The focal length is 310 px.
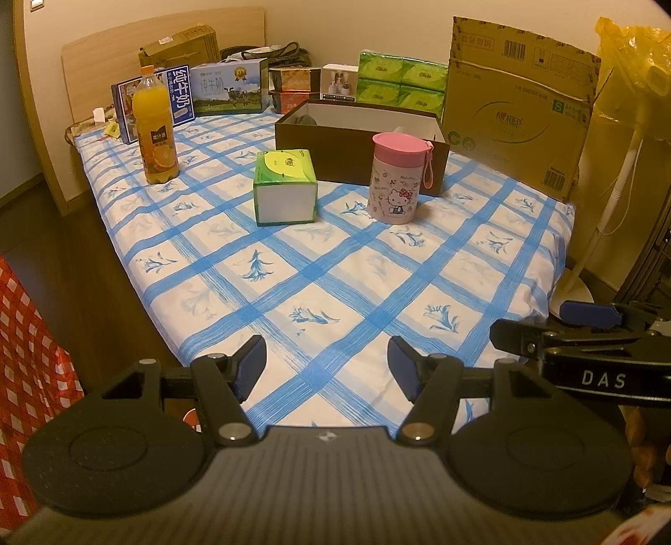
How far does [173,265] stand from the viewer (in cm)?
42.8

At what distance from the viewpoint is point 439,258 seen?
0.461m

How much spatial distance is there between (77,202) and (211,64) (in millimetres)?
1273

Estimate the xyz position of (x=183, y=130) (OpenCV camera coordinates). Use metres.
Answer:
(-0.485, -0.456, 0.908)

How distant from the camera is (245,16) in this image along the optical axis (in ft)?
4.970

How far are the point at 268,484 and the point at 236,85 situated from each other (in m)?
1.185

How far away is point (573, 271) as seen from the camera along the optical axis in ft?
3.173

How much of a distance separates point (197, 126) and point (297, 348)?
0.917m

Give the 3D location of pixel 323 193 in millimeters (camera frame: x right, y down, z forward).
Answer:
(-7, -139, 590)

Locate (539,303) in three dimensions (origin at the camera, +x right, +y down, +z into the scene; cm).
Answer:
(33.6, 6.1, 41.3)

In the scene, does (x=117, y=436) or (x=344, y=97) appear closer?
(x=117, y=436)

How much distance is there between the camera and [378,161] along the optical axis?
0.471 m

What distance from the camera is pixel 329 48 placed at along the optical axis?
146.8cm

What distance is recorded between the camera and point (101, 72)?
1.088 metres

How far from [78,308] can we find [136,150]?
0.728m

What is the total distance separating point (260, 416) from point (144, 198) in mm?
526

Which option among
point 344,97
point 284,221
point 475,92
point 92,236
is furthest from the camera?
point 92,236

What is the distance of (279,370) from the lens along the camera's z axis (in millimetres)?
315

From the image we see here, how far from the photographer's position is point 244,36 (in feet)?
5.251

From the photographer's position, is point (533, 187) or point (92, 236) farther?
point (92, 236)

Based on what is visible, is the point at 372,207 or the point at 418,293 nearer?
the point at 418,293

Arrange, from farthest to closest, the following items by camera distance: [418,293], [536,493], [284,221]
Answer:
[284,221] > [418,293] > [536,493]

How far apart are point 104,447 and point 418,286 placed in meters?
0.409
